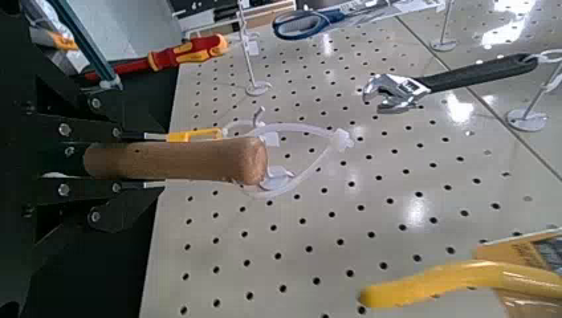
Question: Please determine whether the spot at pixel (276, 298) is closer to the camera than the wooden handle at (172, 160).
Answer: No.

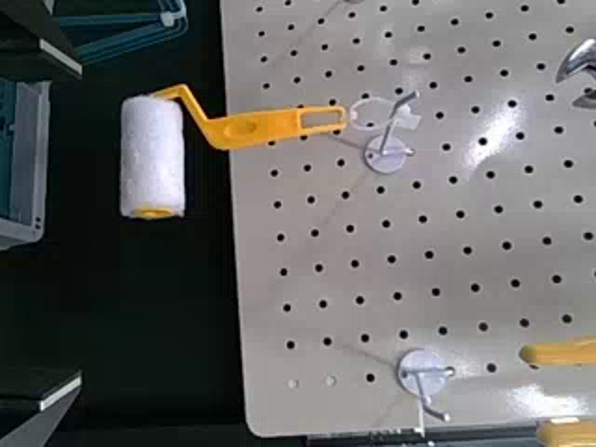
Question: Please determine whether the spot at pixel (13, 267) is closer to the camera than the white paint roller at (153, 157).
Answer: No.

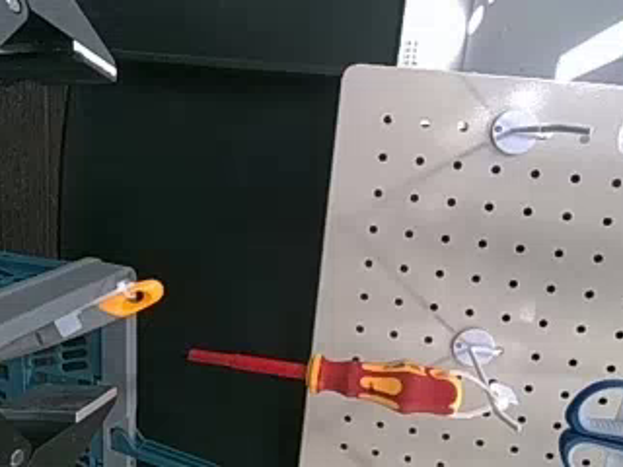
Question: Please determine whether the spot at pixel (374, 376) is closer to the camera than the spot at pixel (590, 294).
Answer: Yes.

